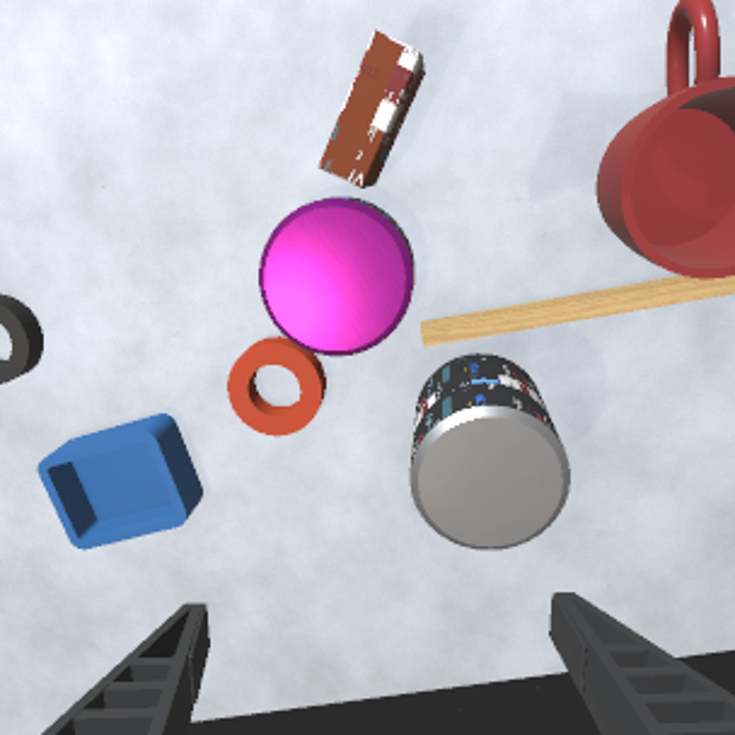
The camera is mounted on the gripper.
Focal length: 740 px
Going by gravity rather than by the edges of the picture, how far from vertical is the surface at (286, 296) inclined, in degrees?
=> 90
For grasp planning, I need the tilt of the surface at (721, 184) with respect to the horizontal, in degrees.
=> 0
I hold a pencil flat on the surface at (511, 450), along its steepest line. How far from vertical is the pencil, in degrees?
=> 90
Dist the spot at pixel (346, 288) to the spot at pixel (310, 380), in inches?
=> 2.5
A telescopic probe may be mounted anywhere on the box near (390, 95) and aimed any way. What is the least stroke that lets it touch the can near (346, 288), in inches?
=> 0.4
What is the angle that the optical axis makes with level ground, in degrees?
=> 75
